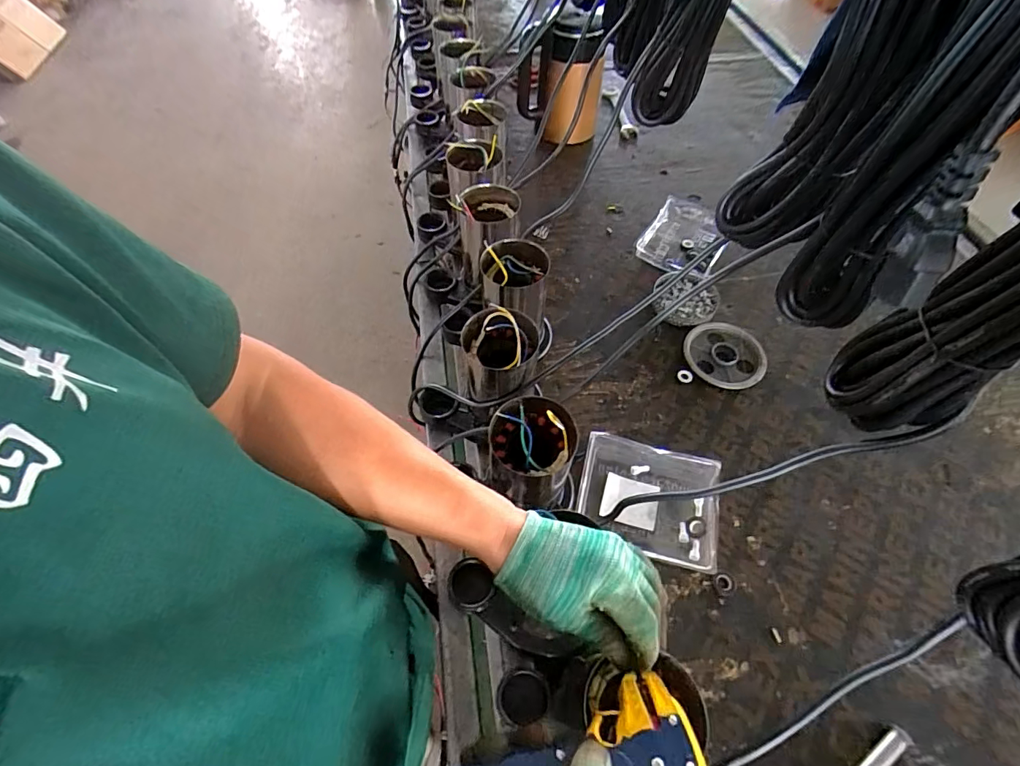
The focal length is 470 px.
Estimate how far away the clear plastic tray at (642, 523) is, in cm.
60.6
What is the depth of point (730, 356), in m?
0.73
